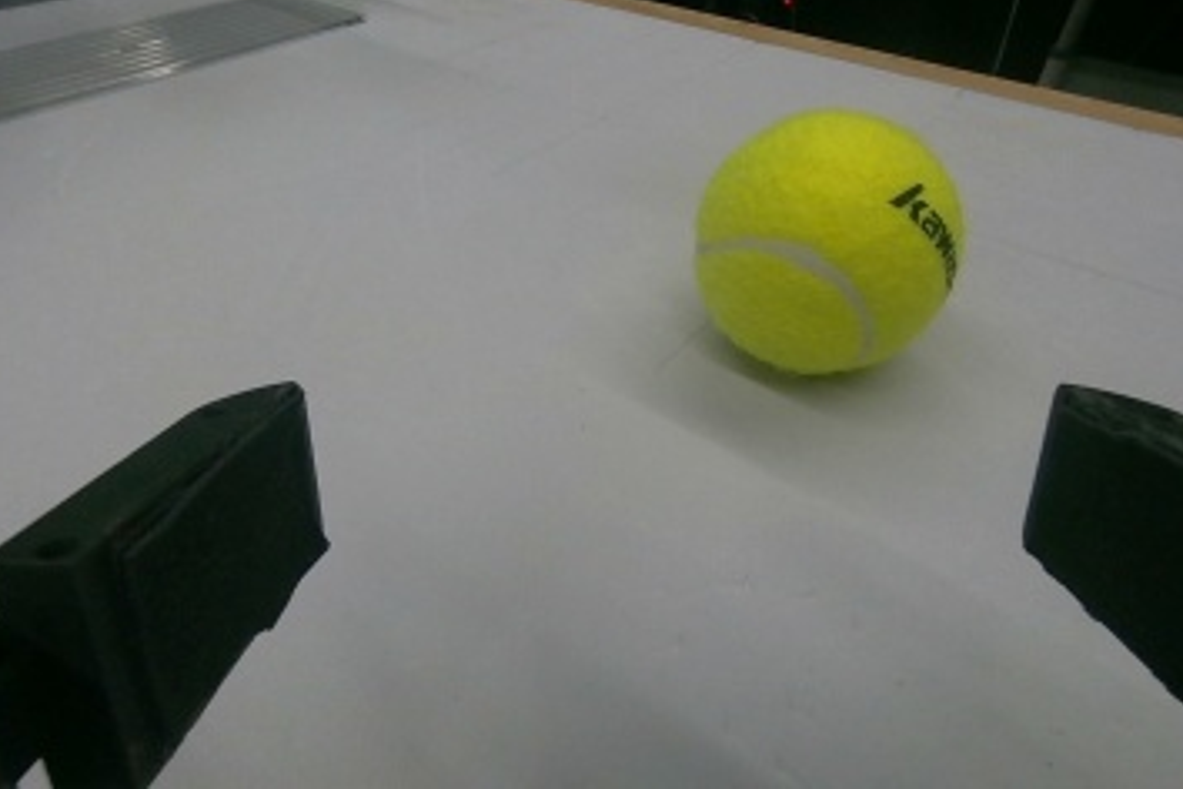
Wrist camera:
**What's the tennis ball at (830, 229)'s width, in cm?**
6.0 cm

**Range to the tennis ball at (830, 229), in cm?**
15.6 cm

